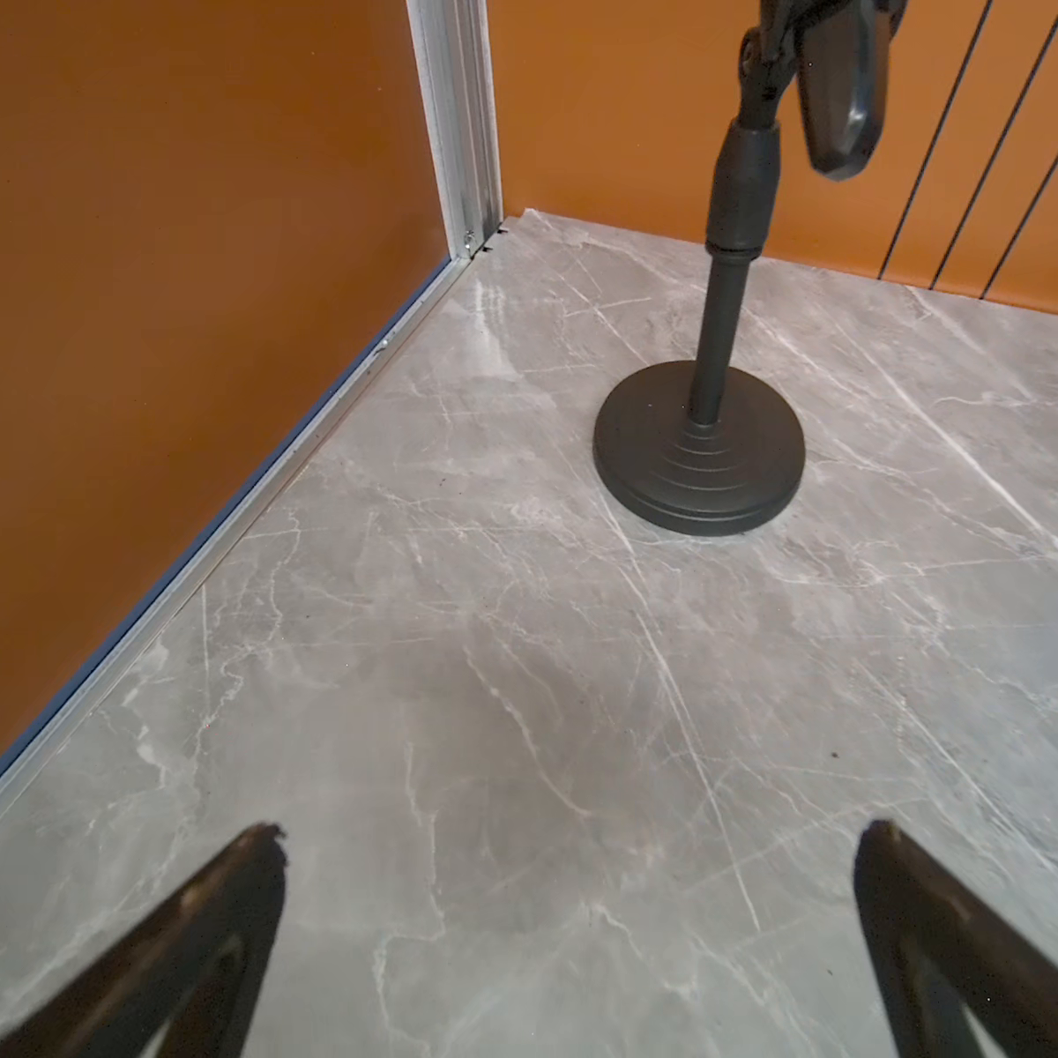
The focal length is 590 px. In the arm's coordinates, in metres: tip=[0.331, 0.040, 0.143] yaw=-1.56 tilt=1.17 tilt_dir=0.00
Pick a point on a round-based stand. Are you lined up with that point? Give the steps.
Round-based stand: pixel (700, 460)
Going straight down, the gripper lands at: (570, 958)
Gap right in the picture ≈ 0.065 m
Gap up in the picture ≈ 0.191 m
Picture right, in the arm's axes = (cos(yaw), sin(yaw)) = (cos(-1.56), sin(-1.56)) = (0.011, -1.000)
Picture up, in the arm's axes = (-sin(yaw), cos(yaw)) = (1.000, 0.011)
Move = gap right × picture right + gap up × picture up = 0.065 × (0.011, -1.000) + 0.191 × (1.000, 0.011) = (0.192, -0.063) m
New position = tip + move = (0.331, 0.040) + (0.192, -0.063) = (0.523, -0.023) m
Length of the move = √(0.192² + (-0.063)²) = 0.202 m
Lined up (within 0.02 m)? 0.202 ≥ 0.02, so no
